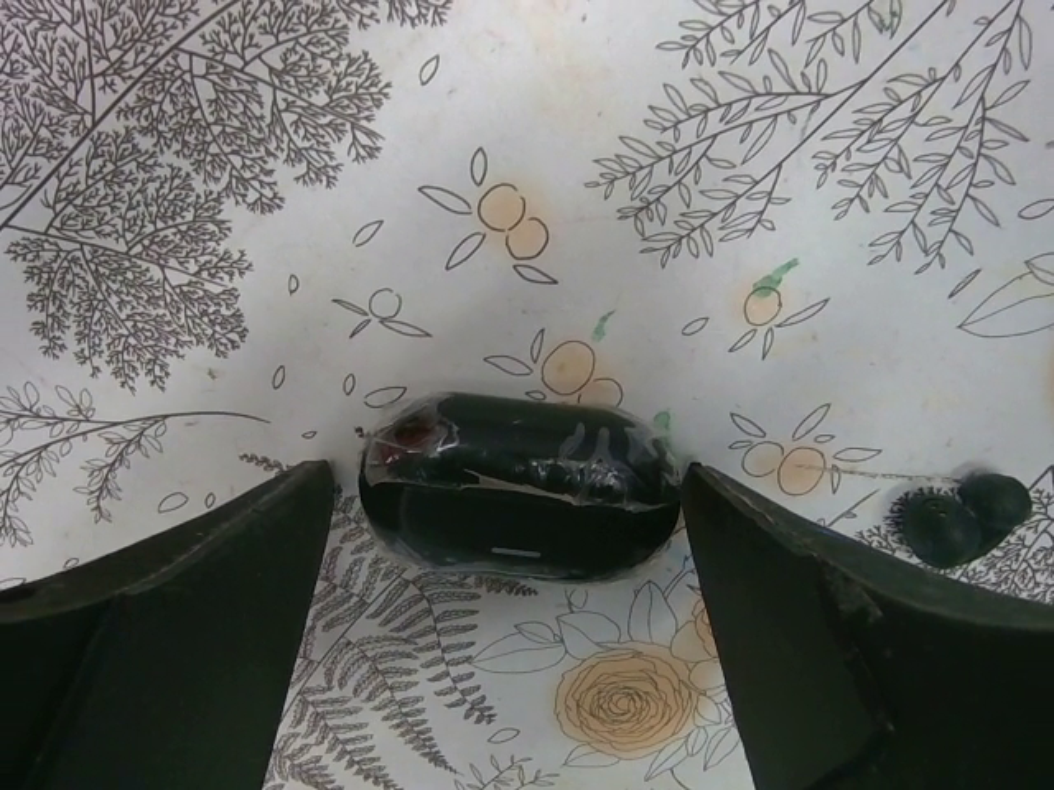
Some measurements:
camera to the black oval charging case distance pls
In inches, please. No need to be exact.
5in
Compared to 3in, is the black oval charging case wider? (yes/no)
no
